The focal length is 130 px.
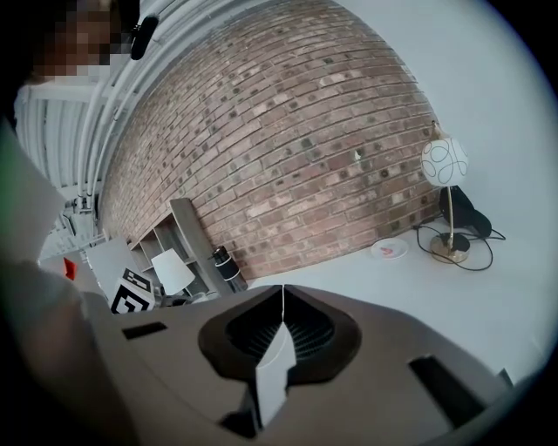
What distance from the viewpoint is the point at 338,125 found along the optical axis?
441 mm

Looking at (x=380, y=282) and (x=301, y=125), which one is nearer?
(x=380, y=282)

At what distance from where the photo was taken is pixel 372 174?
0.466m

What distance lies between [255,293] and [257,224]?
54.1cm

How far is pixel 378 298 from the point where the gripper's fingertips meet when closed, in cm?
38.1

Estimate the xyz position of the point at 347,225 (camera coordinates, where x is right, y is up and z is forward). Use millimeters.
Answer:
(279, -16, 540)

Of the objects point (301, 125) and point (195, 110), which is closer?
point (301, 125)

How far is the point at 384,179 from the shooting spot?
45.9 centimetres

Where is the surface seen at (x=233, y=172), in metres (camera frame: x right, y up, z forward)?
(-0.231, 0.231, 0.573)

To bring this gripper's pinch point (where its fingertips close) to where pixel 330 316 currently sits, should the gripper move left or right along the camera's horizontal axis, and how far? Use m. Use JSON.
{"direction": "right", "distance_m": 0.031}

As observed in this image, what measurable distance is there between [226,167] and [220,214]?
0.782ft

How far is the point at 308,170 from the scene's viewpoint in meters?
0.513

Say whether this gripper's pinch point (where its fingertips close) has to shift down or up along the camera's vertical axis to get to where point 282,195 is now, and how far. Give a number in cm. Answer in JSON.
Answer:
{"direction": "up", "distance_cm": 16.5}

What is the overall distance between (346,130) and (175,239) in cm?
110.4

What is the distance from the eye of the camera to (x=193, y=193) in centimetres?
64.6

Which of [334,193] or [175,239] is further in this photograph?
[175,239]

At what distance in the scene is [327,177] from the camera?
0.506 meters

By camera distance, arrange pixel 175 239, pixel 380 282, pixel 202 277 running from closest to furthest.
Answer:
pixel 380 282
pixel 175 239
pixel 202 277

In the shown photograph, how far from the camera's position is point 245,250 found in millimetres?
670

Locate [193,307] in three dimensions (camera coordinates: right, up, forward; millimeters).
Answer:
(-53, -51, 61)

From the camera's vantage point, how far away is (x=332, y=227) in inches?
21.86

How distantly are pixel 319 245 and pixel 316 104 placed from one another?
0.615 meters

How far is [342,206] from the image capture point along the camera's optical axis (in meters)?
0.524

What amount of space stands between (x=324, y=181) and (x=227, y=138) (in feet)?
1.594

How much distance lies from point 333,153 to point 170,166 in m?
0.912

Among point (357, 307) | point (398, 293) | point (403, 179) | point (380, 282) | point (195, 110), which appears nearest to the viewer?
point (357, 307)

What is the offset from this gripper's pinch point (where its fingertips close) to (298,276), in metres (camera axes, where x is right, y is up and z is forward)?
(0.079, -0.199, 0.471)
